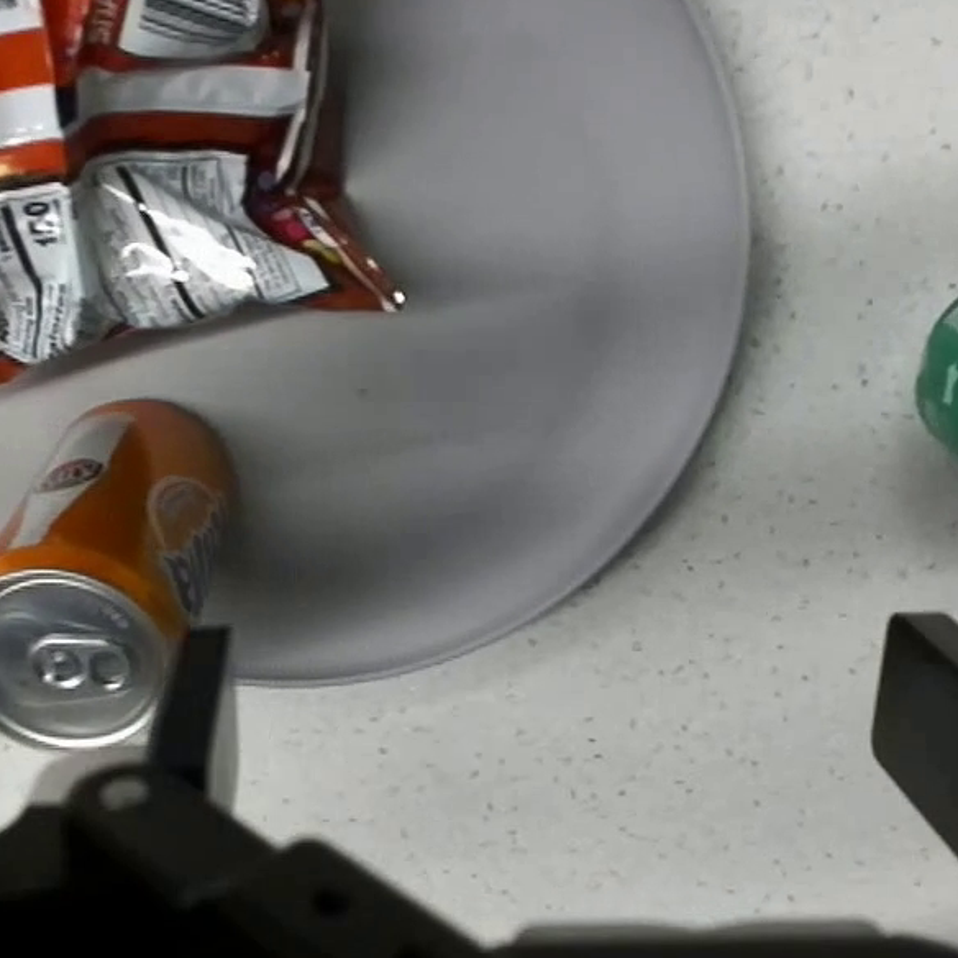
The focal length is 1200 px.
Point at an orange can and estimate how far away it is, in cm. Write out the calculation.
Location: (141, 481)
Opposite edges: (2, 531), (196, 616)
Size in pixels = √((196 − 2)² + (616 − 531)²) = 212 px
Real size ≈ 5.2 cm
Distance from the camera = focal length × real size / size in pixels = 1200 × 5.2 / 212 = 29.4 cm
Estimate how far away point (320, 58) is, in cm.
29.4
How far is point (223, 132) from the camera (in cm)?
29.6
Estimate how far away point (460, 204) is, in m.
0.335
